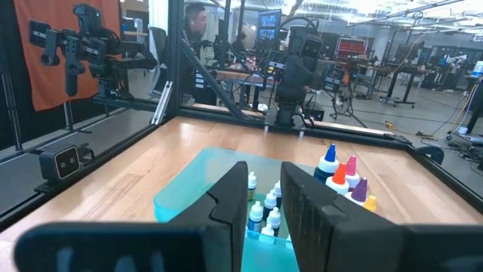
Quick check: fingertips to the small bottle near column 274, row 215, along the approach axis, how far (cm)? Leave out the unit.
11.6
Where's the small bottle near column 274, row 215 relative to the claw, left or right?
right
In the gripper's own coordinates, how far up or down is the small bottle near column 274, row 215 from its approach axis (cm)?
down: 11.4
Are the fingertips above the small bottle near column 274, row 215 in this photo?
yes
